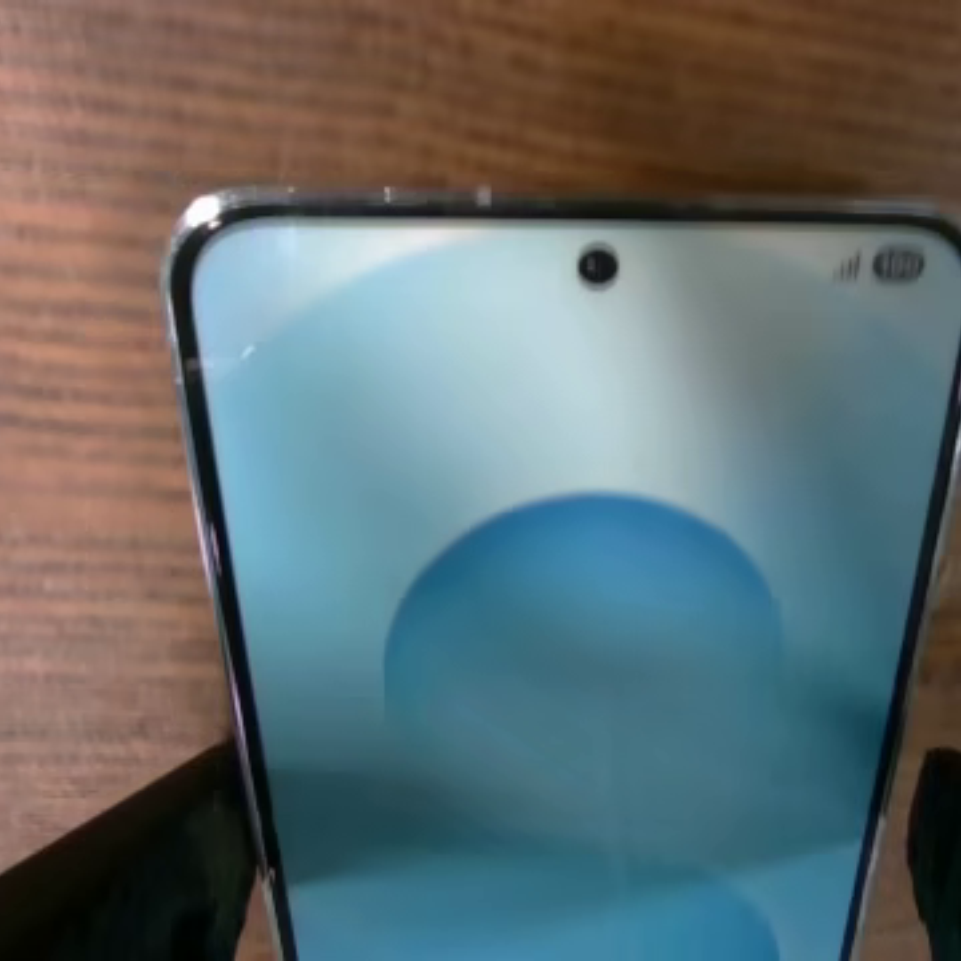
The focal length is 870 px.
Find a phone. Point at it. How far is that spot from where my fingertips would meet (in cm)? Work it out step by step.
Where the fingertips would meet: at (591, 789), depth ≈ 9.5 cm
Phone: at (577, 417), depth ≈ 7.5 cm
Ahead = object depth - fingertip depth = 7.5 - 9.5 = -2.0 cm
Right of the fingertips ≈ -0.1 cm
Down from the fingertips ≈ -3.9 cm
Straight-line distance = sqrt(ahead^2 + right^2 + down^2) = sqrt((-2.0)^2 + (-0.1)^2 + (-3.9)^2) = 4.4 cm
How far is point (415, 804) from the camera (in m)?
0.088
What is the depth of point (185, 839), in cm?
7.7
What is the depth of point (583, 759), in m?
0.088
